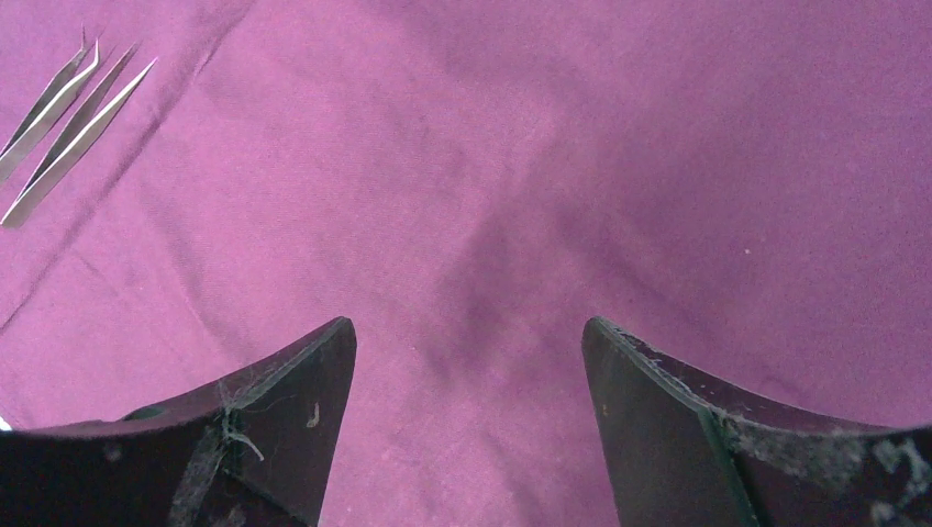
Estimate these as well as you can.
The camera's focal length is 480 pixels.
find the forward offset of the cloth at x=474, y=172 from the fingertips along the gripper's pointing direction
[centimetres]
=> 9.8 cm or so.
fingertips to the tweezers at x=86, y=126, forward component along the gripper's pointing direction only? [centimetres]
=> Approx. 15.2 cm.
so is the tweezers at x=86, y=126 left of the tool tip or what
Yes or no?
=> Yes.
